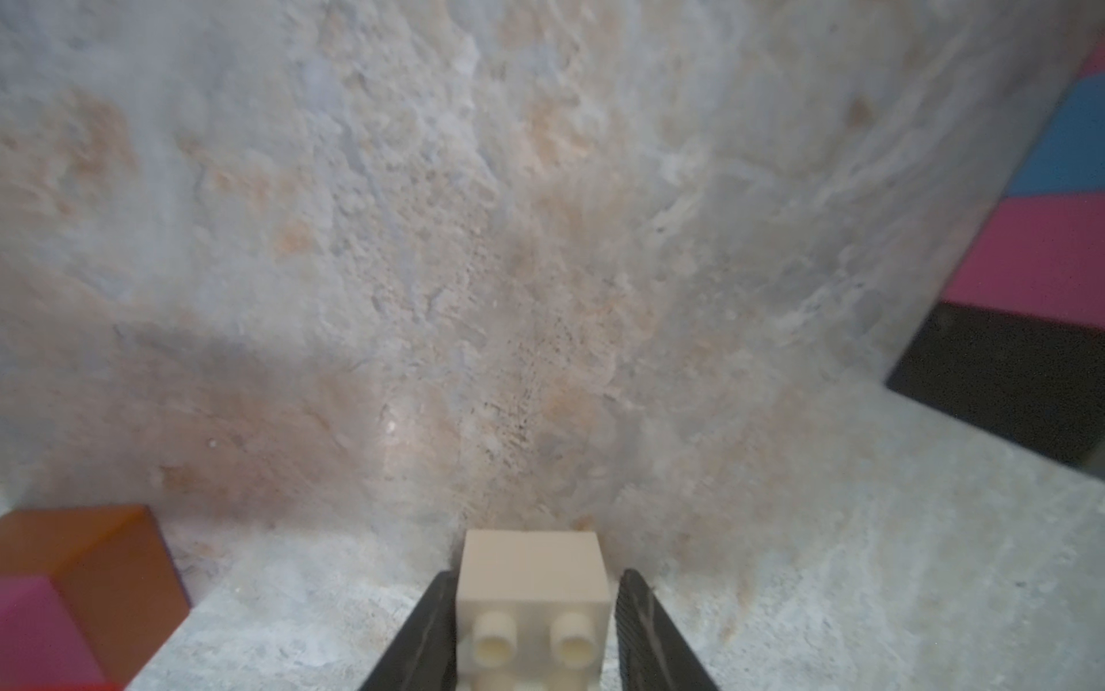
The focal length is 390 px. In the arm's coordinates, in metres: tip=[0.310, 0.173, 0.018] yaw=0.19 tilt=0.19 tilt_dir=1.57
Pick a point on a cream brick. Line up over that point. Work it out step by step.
Cream brick: pixel (533, 569)
Going straight down, the gripper lands at: (538, 587)
Error right in the image: about -0.001 m
Error up in the image: about 0.011 m
Image right, in the arm's axes = (cos(yaw), sin(yaw)) = (cos(0.19), sin(0.19)) = (0.982, 0.189)
Image up, in the arm's axes = (-sin(yaw), cos(yaw)) = (-0.189, 0.982)
Move = error right * image right + error up * image up = -0.001 * (0.982, 0.189) + 0.011 * (-0.189, 0.982) = (-0.003, 0.011) m
New position = tip + move = (0.310, 0.173) + (-0.003, 0.011) = (0.307, 0.184) m
Length of the move = sqrt((-0.003)^2 + 0.011^2) = 0.011 m
Already lined up (within 0.02 m)? 0.011 < 0.02, so yes
